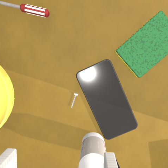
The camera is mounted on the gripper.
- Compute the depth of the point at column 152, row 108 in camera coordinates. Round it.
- Somewhere near 0.26 m.
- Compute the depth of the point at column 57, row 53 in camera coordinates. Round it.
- Somewhere near 0.25 m.
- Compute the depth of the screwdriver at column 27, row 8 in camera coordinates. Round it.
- Somewhere near 0.23 m.
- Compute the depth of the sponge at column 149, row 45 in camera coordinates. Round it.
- Somewhere near 0.21 m.
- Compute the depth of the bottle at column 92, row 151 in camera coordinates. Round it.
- Somewhere near 0.21 m.
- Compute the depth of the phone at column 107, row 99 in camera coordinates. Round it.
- Somewhere near 0.25 m.
